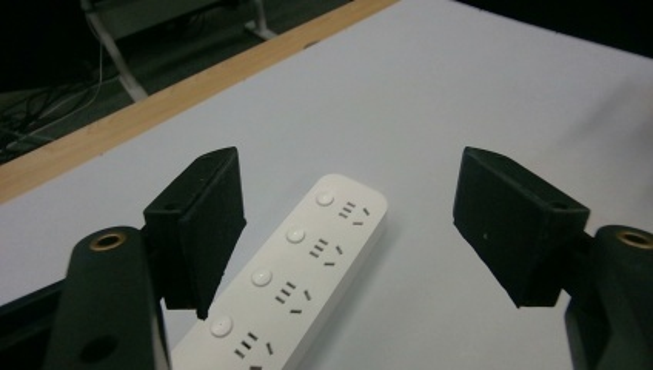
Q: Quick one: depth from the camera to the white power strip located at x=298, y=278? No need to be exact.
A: I'd estimate 246 millimetres.
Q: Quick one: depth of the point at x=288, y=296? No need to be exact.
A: I'd estimate 237 millimetres.
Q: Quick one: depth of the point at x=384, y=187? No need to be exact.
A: I'd estimate 337 millimetres.
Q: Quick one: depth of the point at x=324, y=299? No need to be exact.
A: I'd estimate 234 millimetres.
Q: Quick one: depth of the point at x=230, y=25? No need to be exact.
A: I'd estimate 2260 millimetres.
